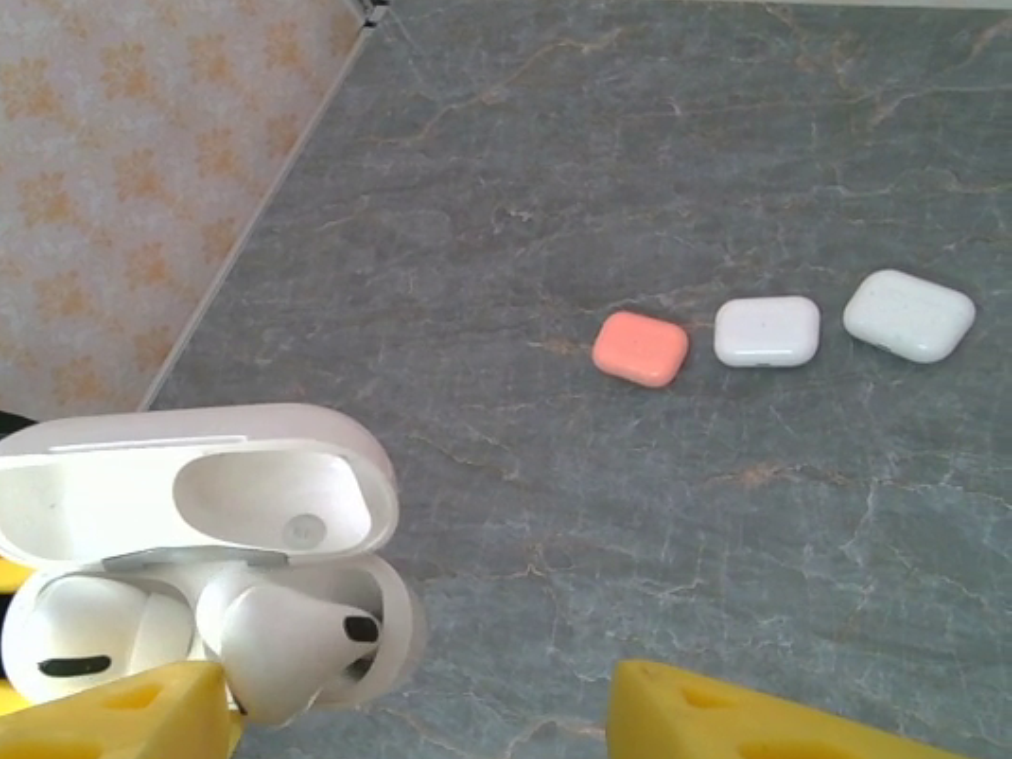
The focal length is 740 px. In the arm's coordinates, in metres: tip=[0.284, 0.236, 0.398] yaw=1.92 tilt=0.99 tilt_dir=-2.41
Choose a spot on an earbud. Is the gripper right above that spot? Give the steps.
Earbud: at (284, 636)
Spot straight below the gripper: (766, 738)
Gap right in the picture: about -0.013 m
Gap up in the picture: about 0.007 m
Picture right, in the arm's axes = (cos(yaw), sin(yaw)) = (cos(1.92), sin(1.92)) = (-0.342, 0.940)
Picture up, in the arm's axes = (-sin(yaw), cos(yaw)) = (-0.940, -0.342)
Move = gap right * picture right + gap up * picture up = -0.013 * (-0.342, 0.940) + 0.007 * (-0.940, -0.342) = (-0.002, -0.015) m
Goal = tip + move = (0.284, 0.236) + (-0.002, -0.015) = (0.282, 0.221) m
Distance to move = sqrt((-0.002)^2 + (-0.015)^2) = 0.015 m
Lined up (within 0.02 m)? 0.015 < 0.02, so yes
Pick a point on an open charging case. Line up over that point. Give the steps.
Open charging case: at (182, 498)
Spot straight below the gripper: (766, 738)
Gap right in the picture: about -0.022 m
Gap up in the picture: about 0.023 m
Picture right, in the arm's axes = (cos(yaw), sin(yaw)) = (cos(1.92), sin(1.92)) = (-0.342, 0.940)
Picture up, in the arm's axes = (-sin(yaw), cos(yaw)) = (-0.940, -0.342)
Move = gap right * picture right + gap up * picture up = -0.022 * (-0.342, 0.940) + 0.023 * (-0.940, -0.342) = (-0.014, -0.029) m
Goal = tip + move = (0.284, 0.236) + (-0.014, -0.029) = (0.270, 0.207) m
Distance to move = sqrt((-0.014)^2 + (-0.029)^2) = 0.032 m
Lined up before moving (within 0.02 m)? 0.032 >= 0.02, so no
